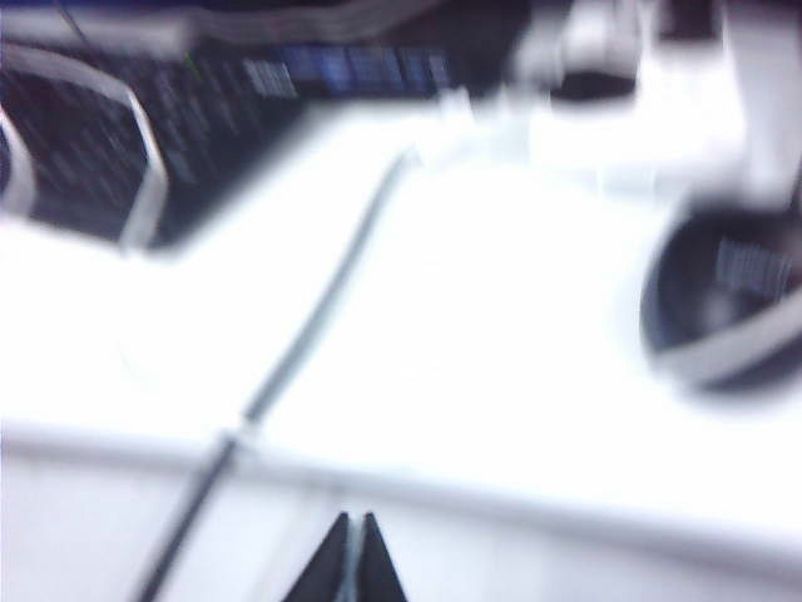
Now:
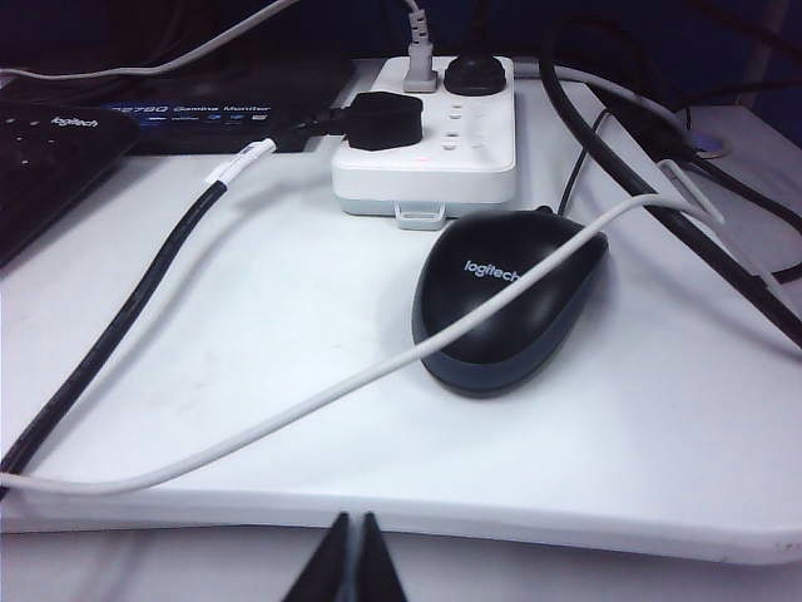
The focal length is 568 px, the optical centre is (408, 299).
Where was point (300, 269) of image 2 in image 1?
[496, 237]
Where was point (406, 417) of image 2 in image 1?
[634, 415]
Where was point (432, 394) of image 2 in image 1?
[661, 393]
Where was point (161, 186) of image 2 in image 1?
[344, 138]
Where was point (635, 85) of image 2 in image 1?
out of view
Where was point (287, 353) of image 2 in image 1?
[495, 330]
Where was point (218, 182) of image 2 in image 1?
[411, 139]
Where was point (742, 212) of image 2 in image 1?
out of view
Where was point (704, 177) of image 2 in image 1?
out of view
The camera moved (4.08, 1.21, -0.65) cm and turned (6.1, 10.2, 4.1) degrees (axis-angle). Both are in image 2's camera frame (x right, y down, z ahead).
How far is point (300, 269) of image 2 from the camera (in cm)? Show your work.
Same point in image 1: (496, 237)
Lens distortion: small
Without the rotation = (496, 237) rotated by (-6.1, -10.2, -4.1) degrees = (392, 296)
Shift in x = 392 - 300 = 92 px
Pixels from centre = 392 - 408 = -16 px
Depth = (focal length * move right - pixels from centre * move ahead) / shift = (568 * 4.08 - (-16) * (-0.65)) / 92 = (2317.44 - 10.4) / 92 = 2307.04 / 92 = 25.1 cm
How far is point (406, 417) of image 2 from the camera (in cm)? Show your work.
Same point in image 1: (634, 415)
Lens distortion: small
Without the rotation = (634, 415) rotated by (-6.1, -10.2, -4.1) degrees = (537, 459)
Shift in x = 537 - 406 = 131 px
Pixels from centre = 537 - 408 = 129 px
Depth = (focal length * move right - pixels from centre * move ahead) / shift = (568 * 4.08 - 129 * (-0.65)) / 131 = (2317.44 - (-83.85)) / 131 = 2401.29 / 131 = 18.3 cm
